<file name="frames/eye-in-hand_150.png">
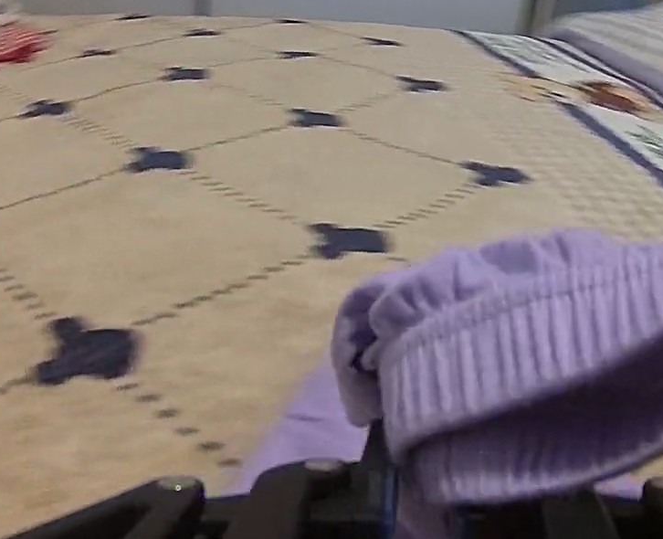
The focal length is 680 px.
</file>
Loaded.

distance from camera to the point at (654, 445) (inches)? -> ~3.5 inches.
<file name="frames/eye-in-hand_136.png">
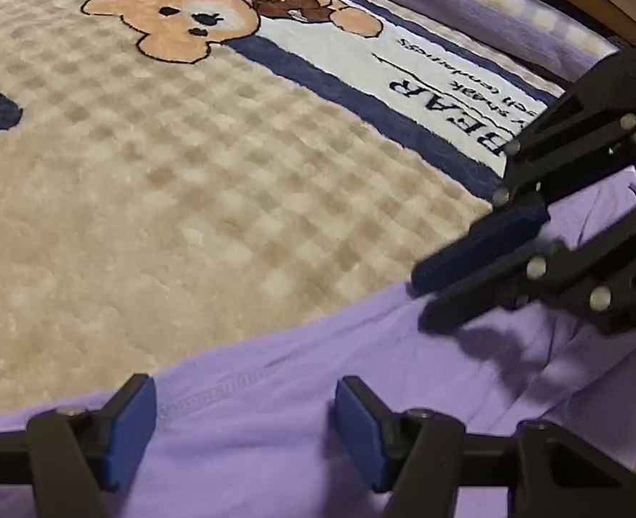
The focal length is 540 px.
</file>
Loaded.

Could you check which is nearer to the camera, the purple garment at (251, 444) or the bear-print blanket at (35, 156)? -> The purple garment.
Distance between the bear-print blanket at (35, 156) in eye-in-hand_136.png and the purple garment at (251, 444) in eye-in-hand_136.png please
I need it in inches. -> ~6.6 inches.
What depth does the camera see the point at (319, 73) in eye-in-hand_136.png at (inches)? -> ~13.8 inches.
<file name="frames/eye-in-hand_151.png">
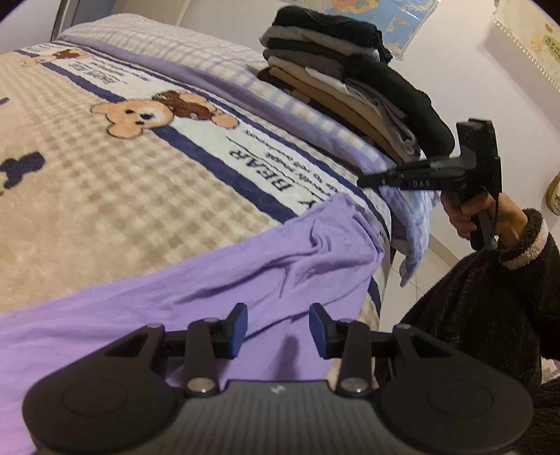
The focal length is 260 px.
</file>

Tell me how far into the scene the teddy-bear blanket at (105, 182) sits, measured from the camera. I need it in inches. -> ~8.2 inches.
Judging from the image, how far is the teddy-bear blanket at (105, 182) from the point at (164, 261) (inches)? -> ~4.3 inches.
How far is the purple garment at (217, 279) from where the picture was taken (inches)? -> ~7.5 inches.
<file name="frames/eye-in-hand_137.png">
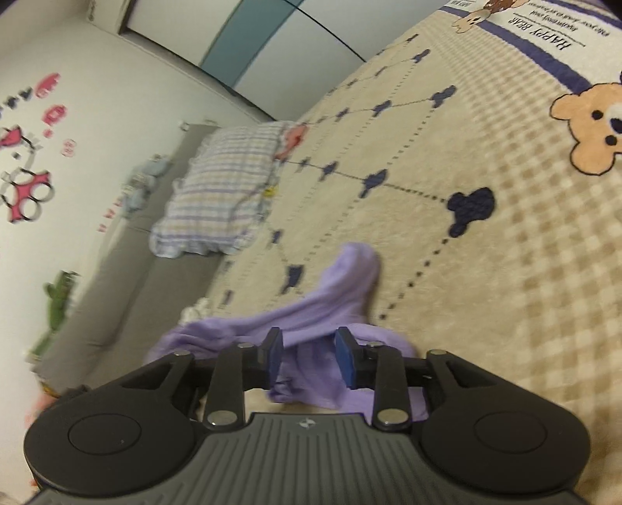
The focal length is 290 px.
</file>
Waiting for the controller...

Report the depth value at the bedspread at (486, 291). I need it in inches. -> ~8.1 inches.
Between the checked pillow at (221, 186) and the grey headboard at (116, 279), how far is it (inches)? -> ~19.7 inches.
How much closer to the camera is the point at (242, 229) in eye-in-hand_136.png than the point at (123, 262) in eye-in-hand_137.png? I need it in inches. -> 26.1 inches.
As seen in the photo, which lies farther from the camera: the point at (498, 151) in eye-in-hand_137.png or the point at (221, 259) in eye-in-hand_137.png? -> The point at (221, 259) in eye-in-hand_137.png.
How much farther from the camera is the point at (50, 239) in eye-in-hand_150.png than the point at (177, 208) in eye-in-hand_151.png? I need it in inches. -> 9.5 inches.
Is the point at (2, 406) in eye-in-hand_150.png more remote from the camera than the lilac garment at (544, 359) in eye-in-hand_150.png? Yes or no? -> Yes.
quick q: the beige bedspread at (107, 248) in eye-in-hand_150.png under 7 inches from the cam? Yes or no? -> No.
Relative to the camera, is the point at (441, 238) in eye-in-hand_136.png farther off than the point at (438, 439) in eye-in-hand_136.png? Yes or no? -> Yes.
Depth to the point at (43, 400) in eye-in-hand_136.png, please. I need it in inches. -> ~5.9 inches.
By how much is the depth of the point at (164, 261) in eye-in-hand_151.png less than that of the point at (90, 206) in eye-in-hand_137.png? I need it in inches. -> 32.8 inches.
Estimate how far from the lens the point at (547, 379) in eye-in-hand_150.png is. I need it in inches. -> ~3.4 inches.
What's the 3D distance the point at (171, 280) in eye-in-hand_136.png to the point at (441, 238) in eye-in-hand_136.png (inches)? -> ~5.3 inches.
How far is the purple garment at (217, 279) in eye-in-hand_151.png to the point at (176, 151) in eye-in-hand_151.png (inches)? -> ~7.6 inches.
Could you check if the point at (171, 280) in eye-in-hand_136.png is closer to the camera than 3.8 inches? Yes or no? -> No.
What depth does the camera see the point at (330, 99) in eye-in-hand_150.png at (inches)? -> ~31.9 inches.
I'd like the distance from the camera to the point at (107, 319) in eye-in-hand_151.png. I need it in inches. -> ~5.1 inches.
